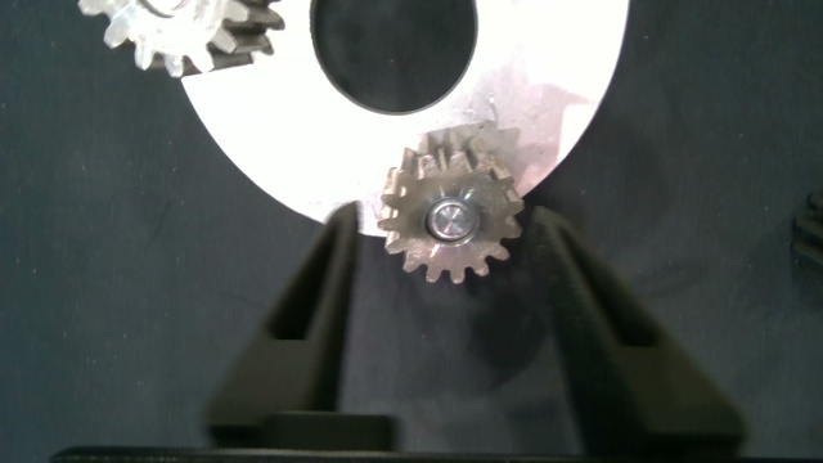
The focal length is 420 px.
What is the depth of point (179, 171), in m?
0.150
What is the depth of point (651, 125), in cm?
14.2
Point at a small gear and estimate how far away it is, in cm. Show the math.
Pixel: (453, 203)
Opposite edges: (395, 253), (503, 167)
Apparent size = √((503 − 395)² + (253 − 167)²) = 138 px
Real size ≈ 4.0 cm
Distance = focal length × real size ÷ apparent size = 420 × 4.0 ÷ 138 = 12.2 cm
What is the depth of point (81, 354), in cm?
18.6
